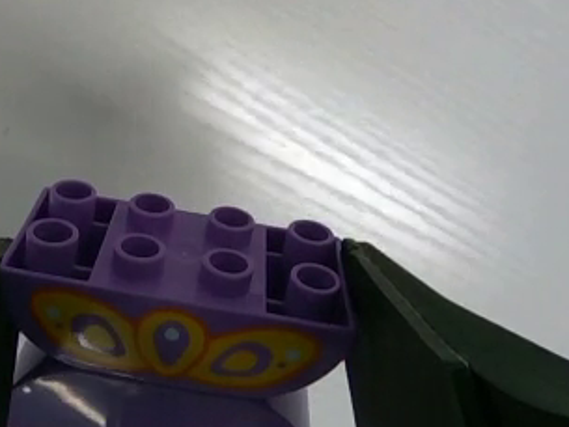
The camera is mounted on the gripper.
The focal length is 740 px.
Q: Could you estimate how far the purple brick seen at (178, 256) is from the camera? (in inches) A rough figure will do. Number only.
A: 5
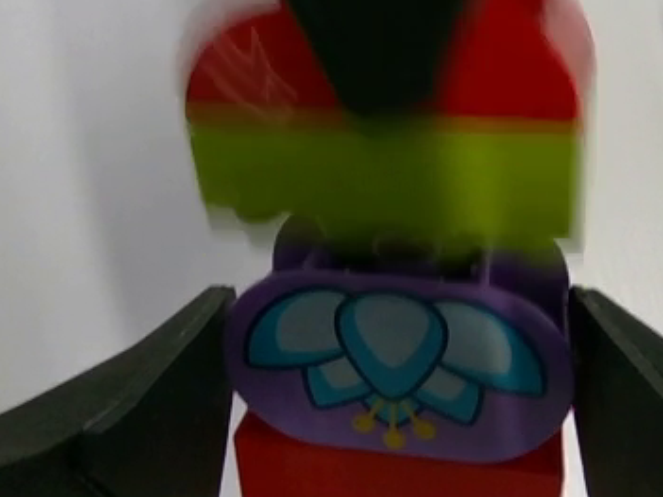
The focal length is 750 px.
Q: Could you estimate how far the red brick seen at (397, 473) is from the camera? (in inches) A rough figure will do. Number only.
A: 5
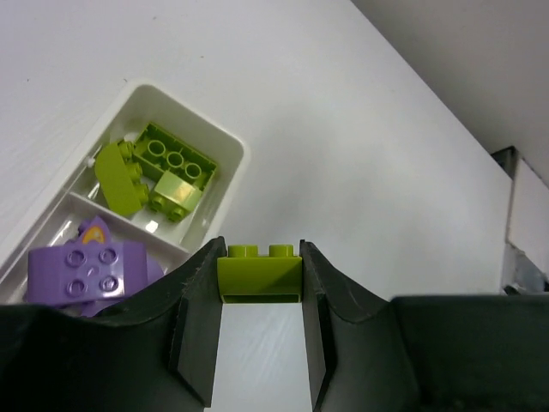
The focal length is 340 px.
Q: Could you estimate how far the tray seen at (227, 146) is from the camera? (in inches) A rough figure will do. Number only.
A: 10
